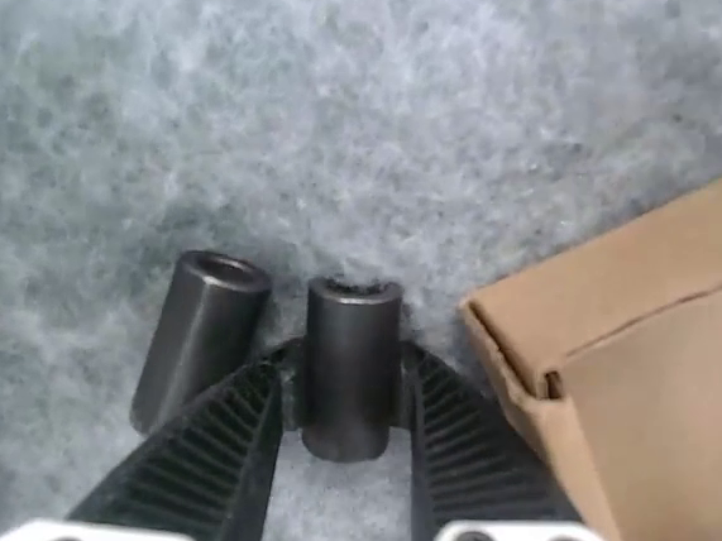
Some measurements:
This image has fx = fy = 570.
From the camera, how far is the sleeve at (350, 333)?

roughly 11.1 cm

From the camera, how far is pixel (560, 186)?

roughly 11.2 cm

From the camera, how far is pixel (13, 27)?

roughly 9.8 cm

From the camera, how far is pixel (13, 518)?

roughly 12.4 cm

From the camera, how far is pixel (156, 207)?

roughly 10.8 cm

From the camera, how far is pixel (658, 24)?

roughly 10.5 cm

